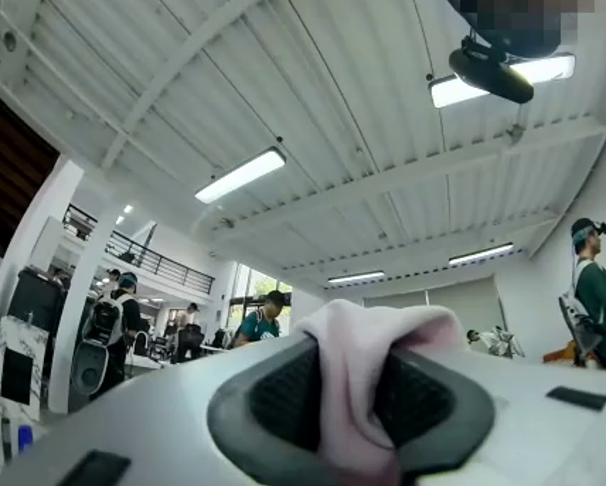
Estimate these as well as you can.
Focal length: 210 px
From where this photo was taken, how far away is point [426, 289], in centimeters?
488.8
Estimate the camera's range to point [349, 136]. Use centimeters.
182.0
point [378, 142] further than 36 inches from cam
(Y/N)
Y
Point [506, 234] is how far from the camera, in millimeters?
2573
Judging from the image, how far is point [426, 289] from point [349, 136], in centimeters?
469.3
